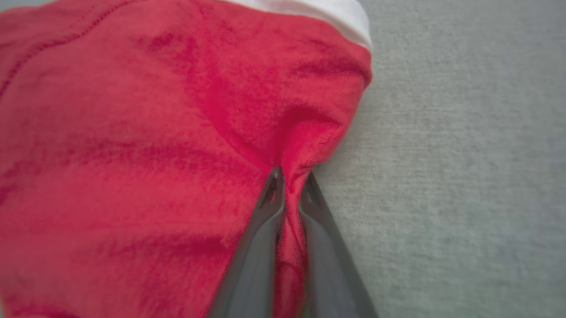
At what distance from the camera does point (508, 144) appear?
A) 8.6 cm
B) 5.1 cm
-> A) 8.6 cm
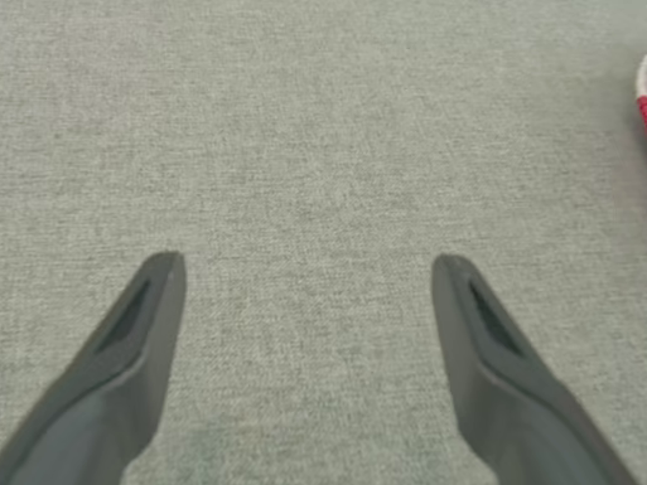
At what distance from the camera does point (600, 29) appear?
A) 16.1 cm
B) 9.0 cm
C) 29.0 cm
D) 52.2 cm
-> C) 29.0 cm
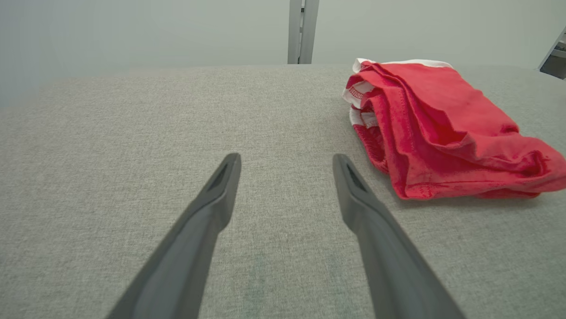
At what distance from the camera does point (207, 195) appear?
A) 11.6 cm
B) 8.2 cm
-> B) 8.2 cm
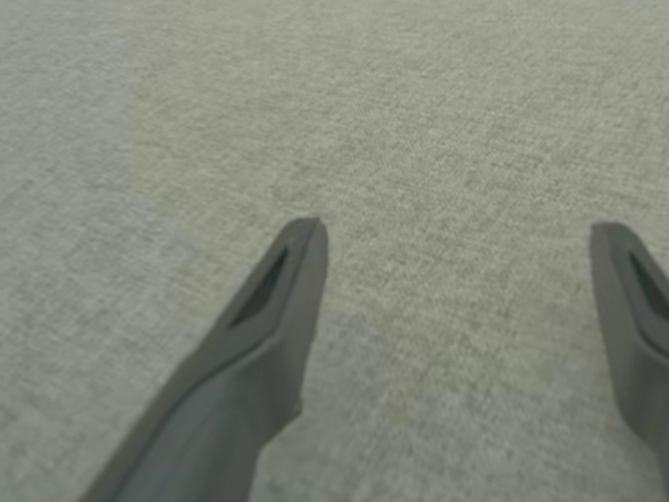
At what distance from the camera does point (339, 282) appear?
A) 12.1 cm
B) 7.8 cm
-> A) 12.1 cm
